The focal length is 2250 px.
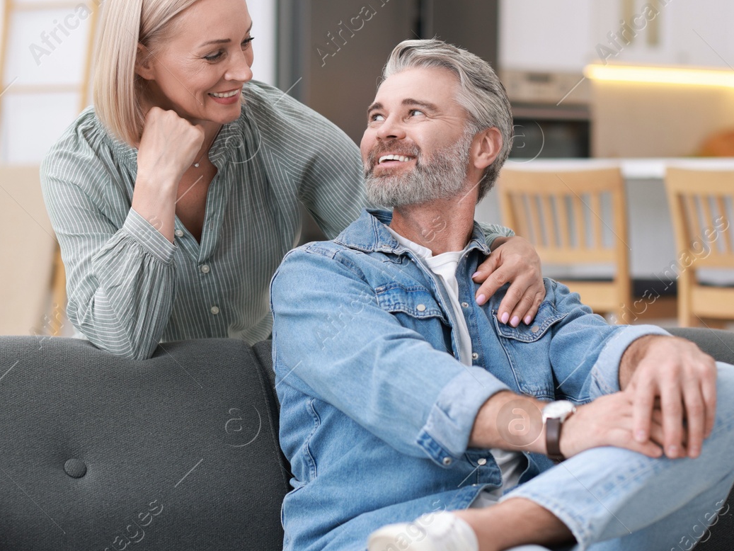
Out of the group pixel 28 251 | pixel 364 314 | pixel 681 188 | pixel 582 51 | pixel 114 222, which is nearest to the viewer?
pixel 364 314

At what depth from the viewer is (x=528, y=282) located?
3.37 m

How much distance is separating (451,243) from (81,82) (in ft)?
16.1

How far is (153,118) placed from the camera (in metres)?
3.46

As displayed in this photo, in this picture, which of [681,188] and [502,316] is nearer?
[502,316]

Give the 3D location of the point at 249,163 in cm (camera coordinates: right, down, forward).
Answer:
(-20, -19, 377)

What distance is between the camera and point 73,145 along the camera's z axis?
3569 mm

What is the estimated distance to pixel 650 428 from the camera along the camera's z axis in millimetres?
2644

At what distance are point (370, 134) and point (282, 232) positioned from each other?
437 mm

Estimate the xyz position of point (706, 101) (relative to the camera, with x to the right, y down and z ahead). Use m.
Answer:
(1.86, -0.95, 12.35)

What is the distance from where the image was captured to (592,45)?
1094 centimetres

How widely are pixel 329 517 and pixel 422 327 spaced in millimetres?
349

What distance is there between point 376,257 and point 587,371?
353 mm

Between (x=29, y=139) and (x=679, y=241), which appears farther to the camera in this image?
(x=29, y=139)

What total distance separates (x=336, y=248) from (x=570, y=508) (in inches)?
34.8

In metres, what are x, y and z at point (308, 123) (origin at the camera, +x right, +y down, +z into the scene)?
(-0.10, -0.27, 3.94)

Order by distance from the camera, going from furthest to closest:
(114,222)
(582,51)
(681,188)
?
(582,51)
(681,188)
(114,222)

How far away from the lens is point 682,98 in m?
12.2

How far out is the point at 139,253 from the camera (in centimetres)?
328

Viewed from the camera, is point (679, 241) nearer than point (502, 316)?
No

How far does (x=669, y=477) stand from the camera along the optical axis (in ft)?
8.61

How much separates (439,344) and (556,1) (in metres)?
7.61

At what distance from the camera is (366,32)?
8.99 m
